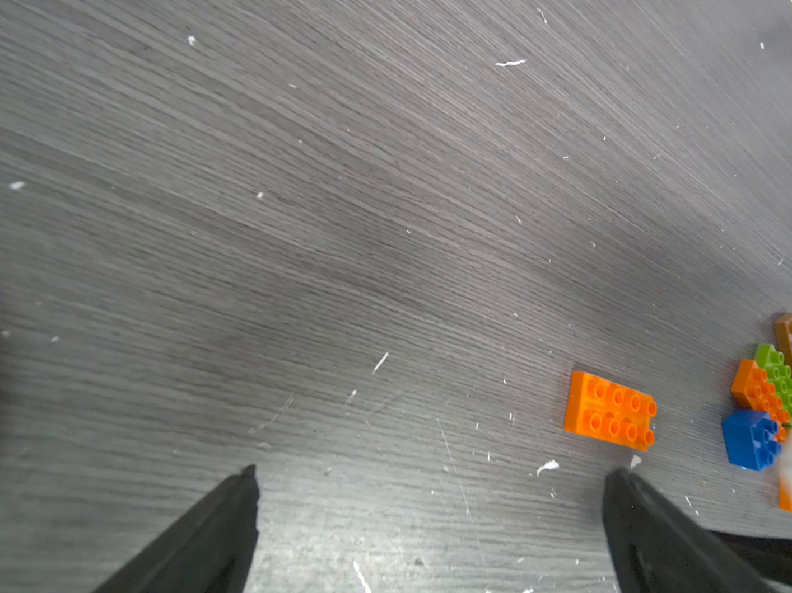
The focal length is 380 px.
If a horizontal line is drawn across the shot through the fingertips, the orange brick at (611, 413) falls above it.
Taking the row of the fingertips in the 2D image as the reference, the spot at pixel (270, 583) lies below it.
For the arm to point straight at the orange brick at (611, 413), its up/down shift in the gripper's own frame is 7.3 cm down.
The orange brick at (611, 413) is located 16.8 cm from the end effector's fingertips.
